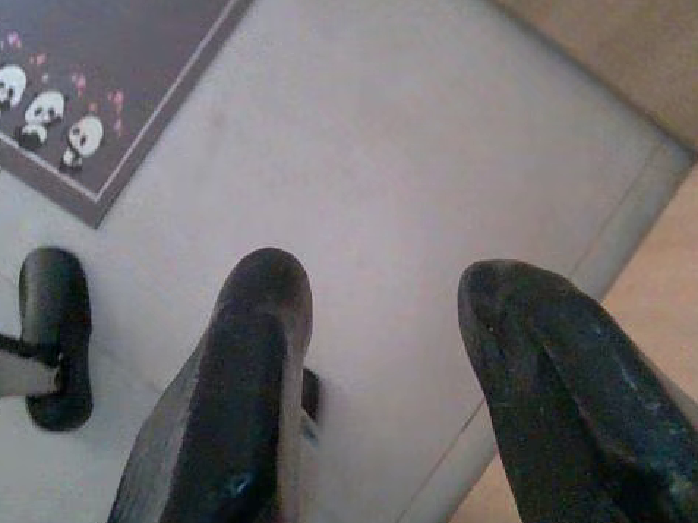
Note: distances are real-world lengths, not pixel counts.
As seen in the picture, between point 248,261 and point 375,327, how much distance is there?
21.76 inches

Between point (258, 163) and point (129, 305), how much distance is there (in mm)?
205

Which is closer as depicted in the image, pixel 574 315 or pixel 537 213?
pixel 574 315

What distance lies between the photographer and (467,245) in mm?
651

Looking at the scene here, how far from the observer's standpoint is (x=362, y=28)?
0.646 metres

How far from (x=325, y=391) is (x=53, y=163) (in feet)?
1.241

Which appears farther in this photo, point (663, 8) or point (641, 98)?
point (641, 98)

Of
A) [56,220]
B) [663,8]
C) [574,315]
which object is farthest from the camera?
[56,220]

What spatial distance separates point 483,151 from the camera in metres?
0.656

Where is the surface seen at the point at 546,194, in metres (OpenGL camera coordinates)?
(0.217, 0.074, -0.663)

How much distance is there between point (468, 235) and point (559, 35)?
23.1 centimetres

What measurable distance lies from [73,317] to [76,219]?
105mm

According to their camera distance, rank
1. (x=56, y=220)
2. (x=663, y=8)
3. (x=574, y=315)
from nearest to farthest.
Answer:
(x=574, y=315) → (x=663, y=8) → (x=56, y=220)

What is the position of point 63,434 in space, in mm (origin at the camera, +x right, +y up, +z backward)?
(-301, -182, -601)

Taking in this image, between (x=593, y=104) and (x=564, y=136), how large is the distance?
0.049 metres

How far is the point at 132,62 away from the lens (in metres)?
0.617

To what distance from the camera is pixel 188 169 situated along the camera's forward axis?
0.623 m

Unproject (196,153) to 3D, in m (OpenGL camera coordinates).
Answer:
(-0.163, 0.116, -0.624)

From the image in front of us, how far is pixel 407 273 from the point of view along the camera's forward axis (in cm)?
64.3

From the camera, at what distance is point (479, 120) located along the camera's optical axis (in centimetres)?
65.6

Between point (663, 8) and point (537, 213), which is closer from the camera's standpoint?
point (663, 8)

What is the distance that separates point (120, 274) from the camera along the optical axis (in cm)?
61.4

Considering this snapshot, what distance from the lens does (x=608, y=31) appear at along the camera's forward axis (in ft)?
1.922
